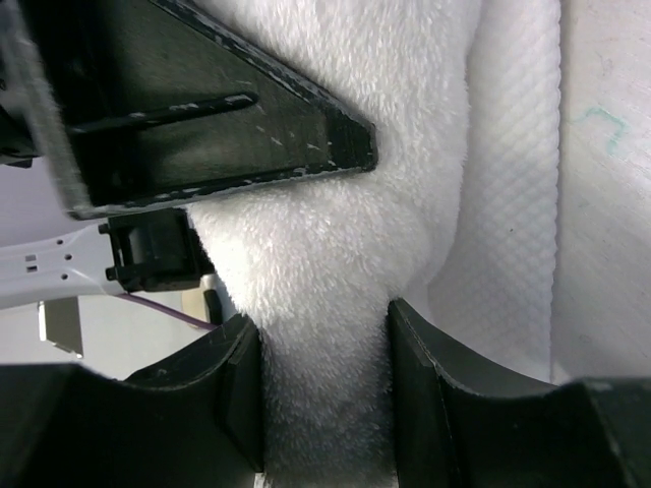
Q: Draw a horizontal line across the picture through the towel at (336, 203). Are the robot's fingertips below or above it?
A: Below.
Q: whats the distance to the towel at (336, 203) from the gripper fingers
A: 4.6 centimeters.
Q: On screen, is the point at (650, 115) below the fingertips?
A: No.
